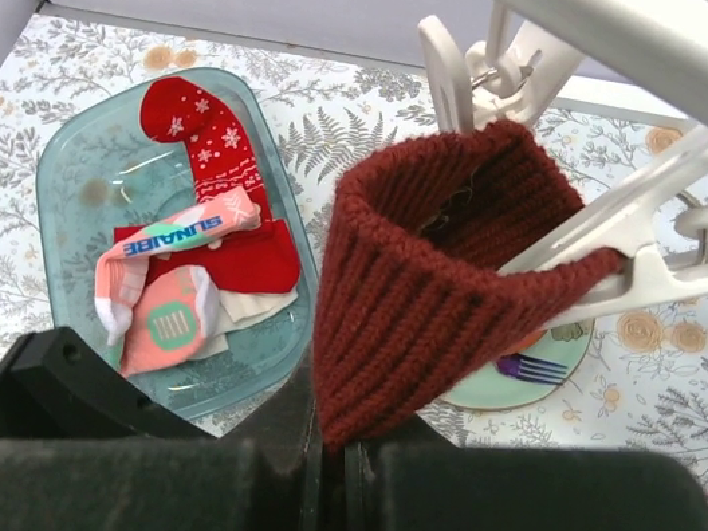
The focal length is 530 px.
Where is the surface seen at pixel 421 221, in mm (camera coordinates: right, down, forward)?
(14, -9, 107)

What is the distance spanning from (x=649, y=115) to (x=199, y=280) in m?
0.482

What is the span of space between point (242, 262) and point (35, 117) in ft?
1.306

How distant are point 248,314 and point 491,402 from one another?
24.6 centimetres

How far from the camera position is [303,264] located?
518mm

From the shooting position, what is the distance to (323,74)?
0.639 m

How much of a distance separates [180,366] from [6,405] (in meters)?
0.383

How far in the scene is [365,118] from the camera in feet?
1.993

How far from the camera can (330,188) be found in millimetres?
582

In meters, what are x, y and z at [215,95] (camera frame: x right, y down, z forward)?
(-0.152, -0.185, 0.577)

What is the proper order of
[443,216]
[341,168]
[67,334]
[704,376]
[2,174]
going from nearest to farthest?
1. [443,216]
2. [67,334]
3. [704,376]
4. [341,168]
5. [2,174]

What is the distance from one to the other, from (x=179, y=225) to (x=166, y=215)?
0.118 metres

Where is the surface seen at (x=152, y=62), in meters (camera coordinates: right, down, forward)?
(-0.265, -0.267, 0.690)

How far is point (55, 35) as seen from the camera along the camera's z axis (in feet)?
2.420

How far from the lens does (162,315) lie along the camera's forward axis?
1.676ft

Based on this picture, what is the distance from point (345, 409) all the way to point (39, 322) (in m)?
0.607

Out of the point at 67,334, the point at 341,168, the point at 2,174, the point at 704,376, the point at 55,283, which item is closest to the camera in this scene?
the point at 67,334

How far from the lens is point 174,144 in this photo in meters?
0.619

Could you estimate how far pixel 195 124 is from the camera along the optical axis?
23.18 inches

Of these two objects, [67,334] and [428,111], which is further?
[428,111]

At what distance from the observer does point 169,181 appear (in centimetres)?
61.7

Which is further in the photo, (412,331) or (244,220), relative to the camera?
(244,220)

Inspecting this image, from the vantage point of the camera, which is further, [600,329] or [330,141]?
[330,141]
